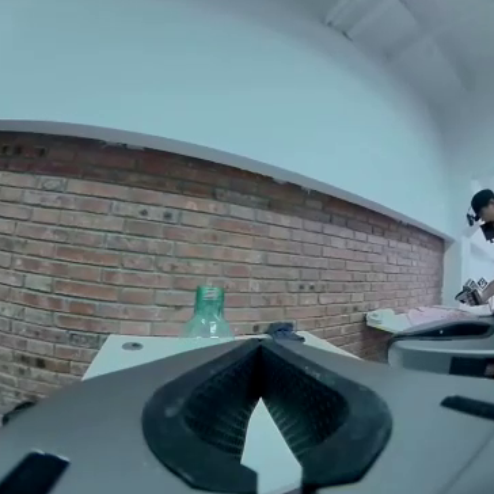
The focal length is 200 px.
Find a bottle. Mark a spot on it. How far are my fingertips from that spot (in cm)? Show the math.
Where the fingertips would meet: at (269, 336), depth ≈ 11.0 cm
Bottle: at (206, 322), depth ≈ 39.3 cm
Forward = object depth - fingertip depth = 39.3 - 11.0 = 28.3 cm
Right of the fingertips ≈ -10.7 cm
Down from the fingertips ≈ 10.9 cm
Distance = √(forward² + right² + down²) = √(28.3² + (-10.7)² + 10.9²) = 32.2 cm
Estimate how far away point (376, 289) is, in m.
1.101
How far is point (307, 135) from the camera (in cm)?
78.2
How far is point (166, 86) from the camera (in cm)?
55.8
